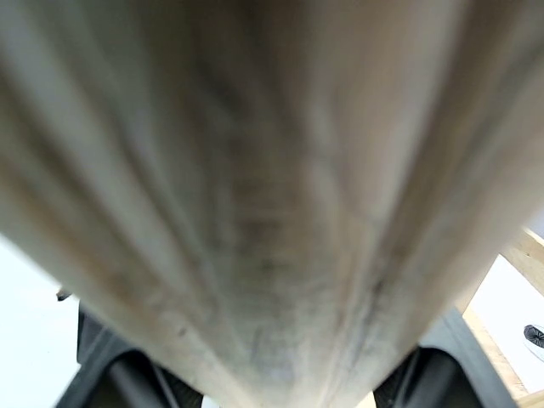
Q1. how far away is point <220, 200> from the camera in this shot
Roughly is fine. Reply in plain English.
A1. I'd estimate 5 cm.

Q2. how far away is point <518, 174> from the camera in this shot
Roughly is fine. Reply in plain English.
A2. I'd estimate 5 cm.

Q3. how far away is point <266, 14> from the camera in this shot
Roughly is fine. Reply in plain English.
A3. I'd estimate 5 cm.

